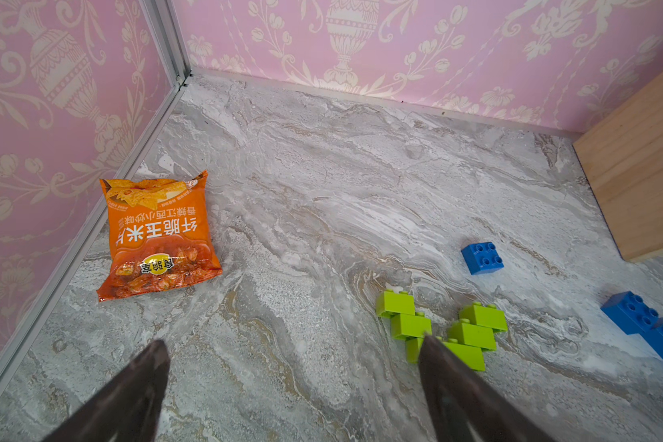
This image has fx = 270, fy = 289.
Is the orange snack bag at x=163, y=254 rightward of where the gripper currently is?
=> Nope.
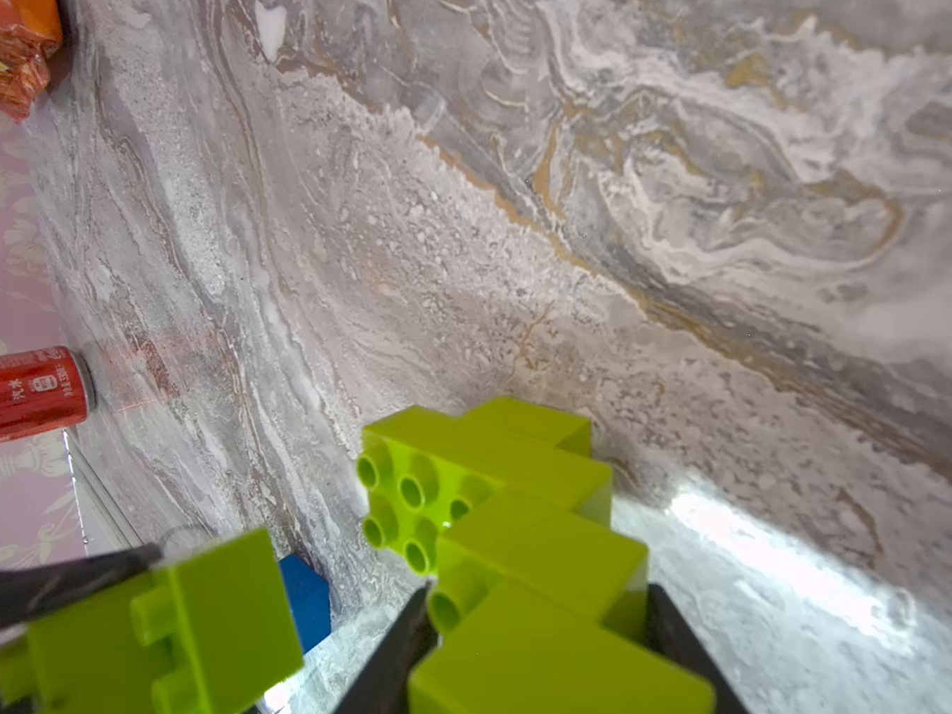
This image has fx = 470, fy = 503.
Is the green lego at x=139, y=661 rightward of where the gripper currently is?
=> Nope.
